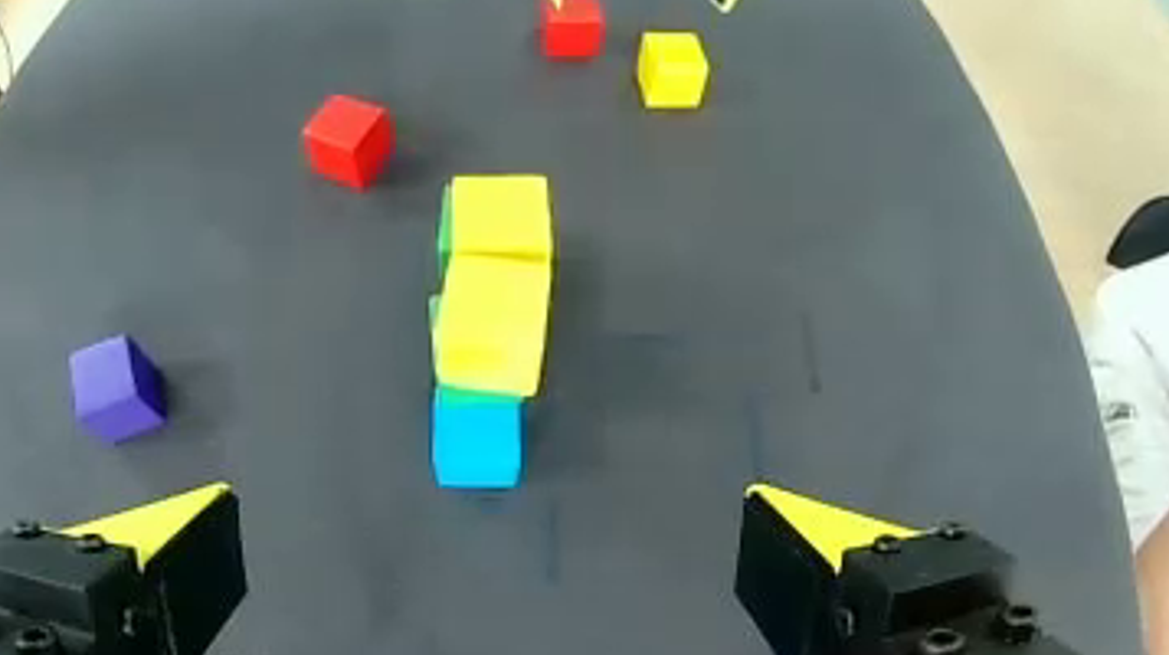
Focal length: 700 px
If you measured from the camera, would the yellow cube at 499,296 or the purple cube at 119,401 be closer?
The yellow cube

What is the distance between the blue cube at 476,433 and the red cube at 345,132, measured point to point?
15.9 centimeters

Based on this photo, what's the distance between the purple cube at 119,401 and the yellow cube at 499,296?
15.9 centimeters

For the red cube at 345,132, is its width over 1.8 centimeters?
Yes

